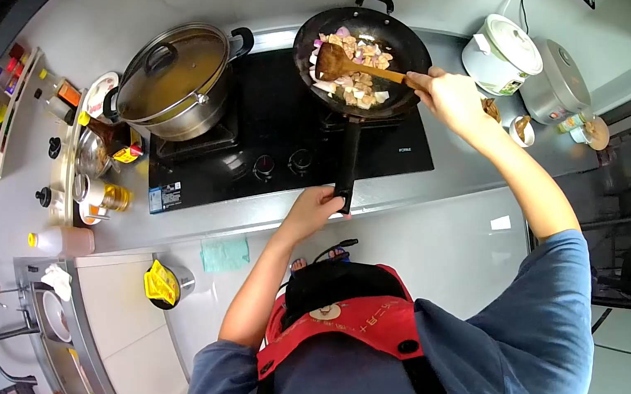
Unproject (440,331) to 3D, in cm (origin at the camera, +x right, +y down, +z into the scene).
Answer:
(16.0, 17.6, 26.7)

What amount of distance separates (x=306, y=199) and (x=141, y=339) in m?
1.605

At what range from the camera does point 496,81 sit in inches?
24.56

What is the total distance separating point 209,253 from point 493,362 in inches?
56.95

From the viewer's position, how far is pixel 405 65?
573 millimetres

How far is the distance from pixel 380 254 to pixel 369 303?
1.227 metres

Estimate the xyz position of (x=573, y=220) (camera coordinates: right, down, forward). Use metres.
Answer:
(0.366, 0.030, 0.217)

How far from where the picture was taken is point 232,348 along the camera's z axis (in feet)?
1.058

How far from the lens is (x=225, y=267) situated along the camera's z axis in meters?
1.319

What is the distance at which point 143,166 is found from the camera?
61.8 centimetres

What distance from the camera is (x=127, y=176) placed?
24.32 inches

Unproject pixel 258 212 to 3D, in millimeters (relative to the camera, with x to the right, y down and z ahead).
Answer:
(-143, 39, 622)

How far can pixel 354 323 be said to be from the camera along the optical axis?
31.8cm

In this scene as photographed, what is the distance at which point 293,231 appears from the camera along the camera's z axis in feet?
1.205

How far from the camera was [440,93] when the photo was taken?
0.301 metres

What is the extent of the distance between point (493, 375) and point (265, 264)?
1.065ft

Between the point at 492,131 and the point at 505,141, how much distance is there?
0.024 m

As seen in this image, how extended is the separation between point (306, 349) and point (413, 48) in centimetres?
68.5
